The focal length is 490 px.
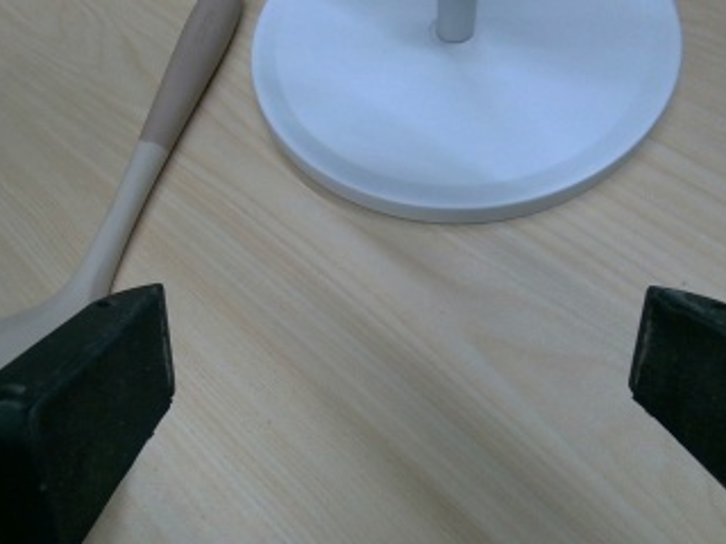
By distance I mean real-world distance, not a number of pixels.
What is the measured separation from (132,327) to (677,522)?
186mm

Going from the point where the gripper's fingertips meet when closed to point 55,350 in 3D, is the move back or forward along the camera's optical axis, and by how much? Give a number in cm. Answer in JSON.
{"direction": "back", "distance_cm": 4.4}

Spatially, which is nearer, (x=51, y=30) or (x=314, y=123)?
(x=314, y=123)

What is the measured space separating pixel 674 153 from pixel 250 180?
0.641 feet

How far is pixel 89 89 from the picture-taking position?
274 mm

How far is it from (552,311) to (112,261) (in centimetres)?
19.5

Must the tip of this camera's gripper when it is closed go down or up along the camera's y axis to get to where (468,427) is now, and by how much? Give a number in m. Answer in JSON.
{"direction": "down", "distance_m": 0.052}

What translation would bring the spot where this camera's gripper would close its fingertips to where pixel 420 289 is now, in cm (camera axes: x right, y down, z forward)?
(1.7, 0.1, 9.6)

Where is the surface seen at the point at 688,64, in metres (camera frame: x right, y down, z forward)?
(0.158, -0.101, 0.239)

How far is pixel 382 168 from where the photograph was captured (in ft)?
0.723

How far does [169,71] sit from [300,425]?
0.619 ft

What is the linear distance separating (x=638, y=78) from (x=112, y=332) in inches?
9.59

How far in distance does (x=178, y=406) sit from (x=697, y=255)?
221mm

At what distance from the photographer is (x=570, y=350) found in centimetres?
19.3

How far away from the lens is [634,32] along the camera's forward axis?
235 millimetres

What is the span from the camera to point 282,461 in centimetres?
18.7

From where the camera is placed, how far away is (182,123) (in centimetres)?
24.9

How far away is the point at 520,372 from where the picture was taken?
19.1 cm

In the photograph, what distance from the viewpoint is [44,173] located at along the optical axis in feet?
0.832

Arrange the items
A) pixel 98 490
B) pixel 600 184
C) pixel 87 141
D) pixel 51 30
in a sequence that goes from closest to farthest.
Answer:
pixel 98 490 < pixel 600 184 < pixel 87 141 < pixel 51 30

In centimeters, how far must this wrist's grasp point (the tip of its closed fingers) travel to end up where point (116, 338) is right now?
6.0

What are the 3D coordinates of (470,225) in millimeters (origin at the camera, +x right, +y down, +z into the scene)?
(47, -20, 217)

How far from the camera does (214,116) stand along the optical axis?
256 millimetres

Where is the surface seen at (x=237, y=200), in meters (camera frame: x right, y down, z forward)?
(-0.060, -0.034, 0.235)

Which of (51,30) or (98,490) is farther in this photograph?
(51,30)

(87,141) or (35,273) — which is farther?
(87,141)

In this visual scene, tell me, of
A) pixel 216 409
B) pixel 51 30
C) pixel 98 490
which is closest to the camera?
pixel 98 490
